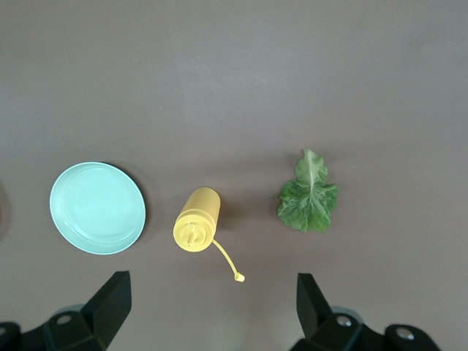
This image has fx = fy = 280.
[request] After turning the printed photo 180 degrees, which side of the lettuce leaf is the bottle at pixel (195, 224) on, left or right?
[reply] right
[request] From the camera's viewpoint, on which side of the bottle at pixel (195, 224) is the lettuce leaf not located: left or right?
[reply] left
